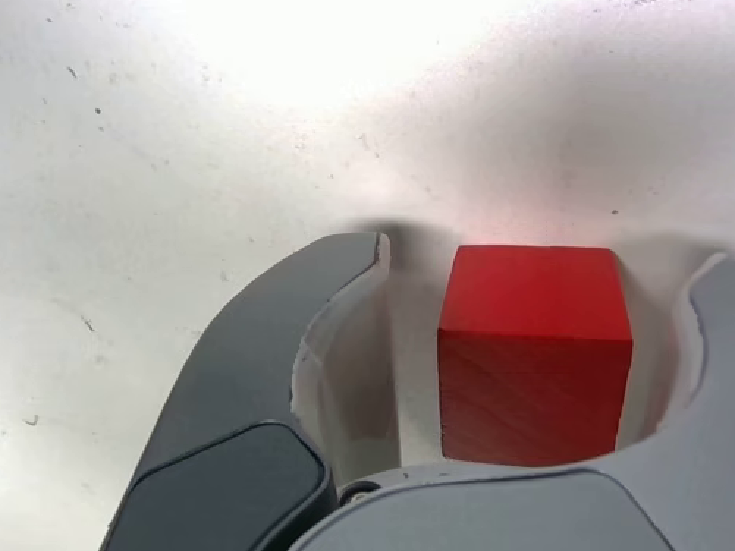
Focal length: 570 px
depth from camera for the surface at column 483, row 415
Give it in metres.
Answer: 0.128 m
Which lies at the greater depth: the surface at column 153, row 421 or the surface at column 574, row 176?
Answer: The surface at column 153, row 421
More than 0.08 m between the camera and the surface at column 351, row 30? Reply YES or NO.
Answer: YES
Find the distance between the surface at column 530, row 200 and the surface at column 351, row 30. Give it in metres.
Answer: 0.059 m
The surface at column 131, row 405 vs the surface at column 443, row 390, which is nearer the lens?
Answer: The surface at column 443, row 390
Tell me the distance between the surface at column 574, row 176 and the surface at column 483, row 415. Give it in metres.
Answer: 0.061 m
